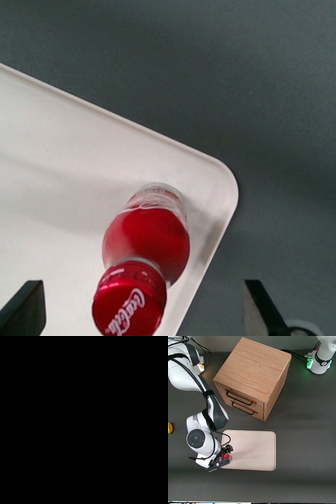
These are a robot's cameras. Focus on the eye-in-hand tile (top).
1. Estimate how far from the lens the coke bottle located at (144, 263) is.
A: 43 mm
B: 63 mm
C: 139 mm
D: 94 mm
C
2. how far is the tray located at (9, 188) off the gripper centerline, left or right?
A: 131 mm to the right
B: 131 mm to the left
B
3. To get the tool pointing straight at the coke bottle located at (144, 263), which way do I go and by how much?
3 mm to the right, then 17 mm up
